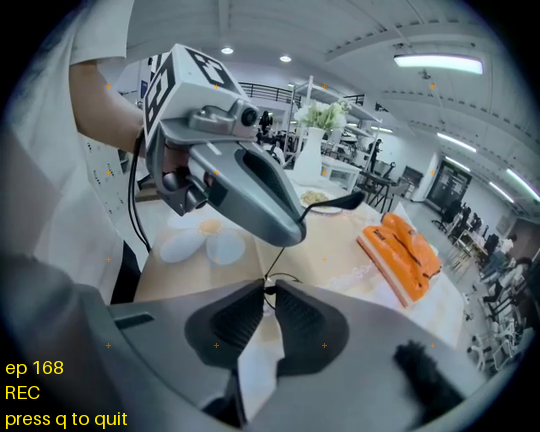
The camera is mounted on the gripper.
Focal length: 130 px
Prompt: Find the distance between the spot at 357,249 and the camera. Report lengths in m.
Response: 0.217

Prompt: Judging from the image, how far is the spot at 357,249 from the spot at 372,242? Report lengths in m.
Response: 0.032

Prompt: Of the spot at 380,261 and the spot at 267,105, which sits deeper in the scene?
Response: spot at 267,105

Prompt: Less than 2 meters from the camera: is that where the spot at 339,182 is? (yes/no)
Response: No

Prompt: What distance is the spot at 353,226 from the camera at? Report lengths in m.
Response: 0.279

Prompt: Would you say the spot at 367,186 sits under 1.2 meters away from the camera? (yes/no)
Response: No

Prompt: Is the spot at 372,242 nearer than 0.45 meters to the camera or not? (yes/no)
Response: Yes

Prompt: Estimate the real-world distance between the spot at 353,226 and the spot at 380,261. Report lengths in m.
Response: 0.119

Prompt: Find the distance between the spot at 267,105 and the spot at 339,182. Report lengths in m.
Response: 4.751

